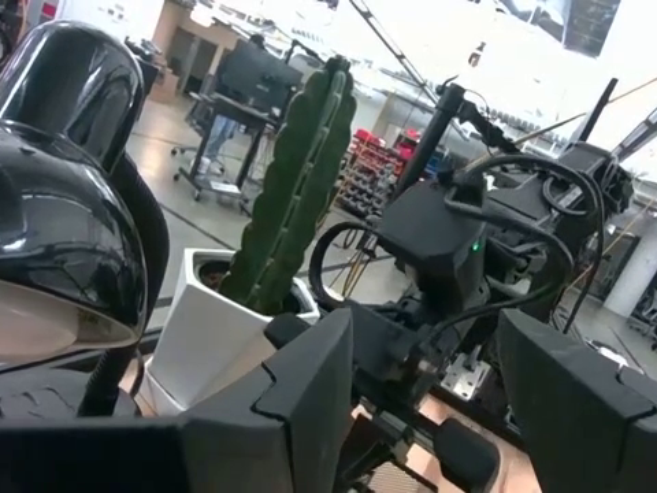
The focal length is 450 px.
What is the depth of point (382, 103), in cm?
436.2
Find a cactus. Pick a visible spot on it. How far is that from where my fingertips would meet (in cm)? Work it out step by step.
Where the fingertips would meet: at (428, 329), depth: about 11.0 cm
Cactus: at (311, 144), depth: about 38.1 cm
Forward = object depth - fingertip depth = 38.1 - 11.0 = 27.1 cm
Right of the fingertips: about -7.5 cm
Down from the fingertips: about -11.1 cm
Straight-line distance = sqrt(forward^2 + right^2 + down^2) = sqrt(27.1^2 + (-7.5)^2 + (-11.1)^2) = 30.2 cm
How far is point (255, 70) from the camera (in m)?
3.429
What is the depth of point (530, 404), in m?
0.087
